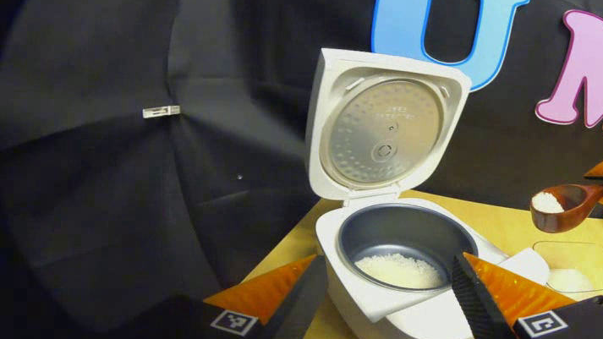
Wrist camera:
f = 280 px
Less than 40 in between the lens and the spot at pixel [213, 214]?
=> Yep.
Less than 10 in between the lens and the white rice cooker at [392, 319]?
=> Yep.
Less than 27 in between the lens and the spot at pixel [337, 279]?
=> Yep.
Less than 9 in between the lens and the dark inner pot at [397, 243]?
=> Nope.
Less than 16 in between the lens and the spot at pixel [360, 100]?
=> Yep.
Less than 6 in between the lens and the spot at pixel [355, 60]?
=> Nope.
